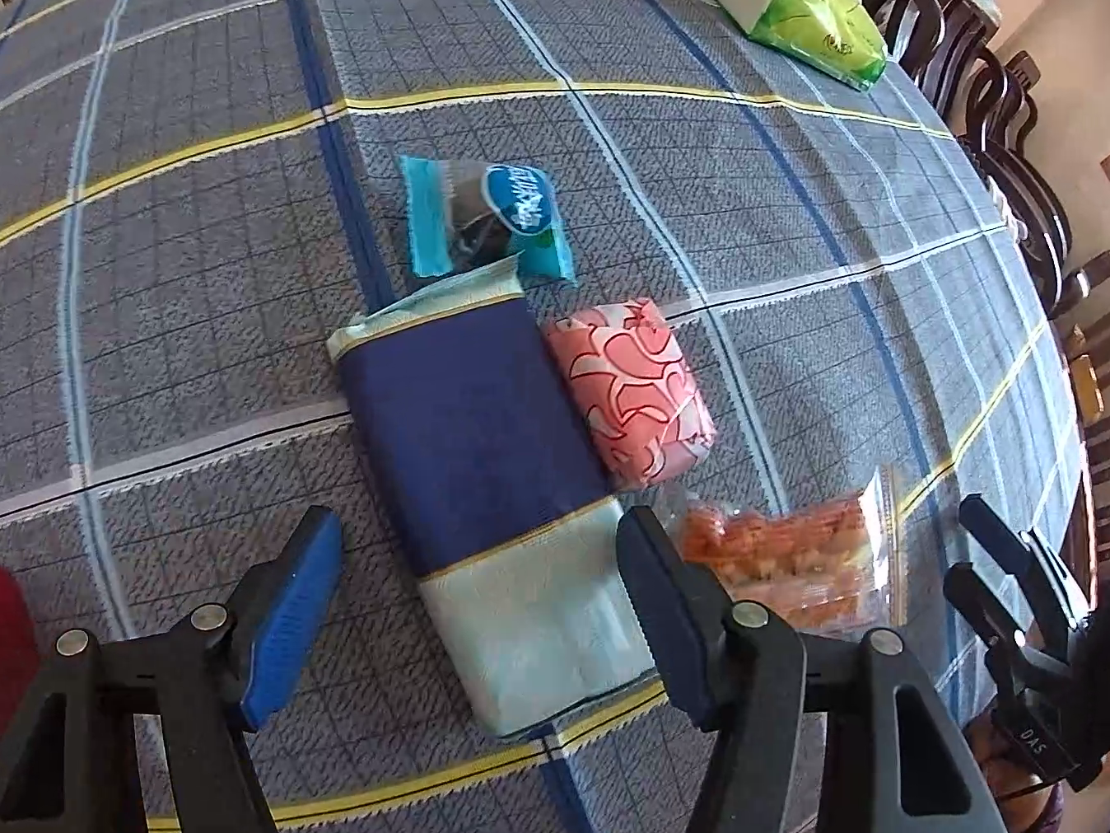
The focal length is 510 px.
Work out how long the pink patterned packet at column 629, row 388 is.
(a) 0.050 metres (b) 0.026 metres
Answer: a
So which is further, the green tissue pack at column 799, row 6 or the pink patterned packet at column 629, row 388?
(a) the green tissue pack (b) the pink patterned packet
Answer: a
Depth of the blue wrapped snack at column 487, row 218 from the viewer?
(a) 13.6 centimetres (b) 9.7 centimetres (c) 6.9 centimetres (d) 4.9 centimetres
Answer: a
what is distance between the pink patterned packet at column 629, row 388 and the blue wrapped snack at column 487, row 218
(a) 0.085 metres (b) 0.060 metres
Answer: b
